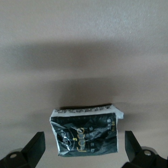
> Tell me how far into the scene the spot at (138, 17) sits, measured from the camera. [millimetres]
132 mm
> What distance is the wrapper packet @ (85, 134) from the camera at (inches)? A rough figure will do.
6 in
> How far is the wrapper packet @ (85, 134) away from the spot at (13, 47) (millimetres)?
124 mm
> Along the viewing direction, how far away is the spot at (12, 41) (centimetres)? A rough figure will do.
15 cm
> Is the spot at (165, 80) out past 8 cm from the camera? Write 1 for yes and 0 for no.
1
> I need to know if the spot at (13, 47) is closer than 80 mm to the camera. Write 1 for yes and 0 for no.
0
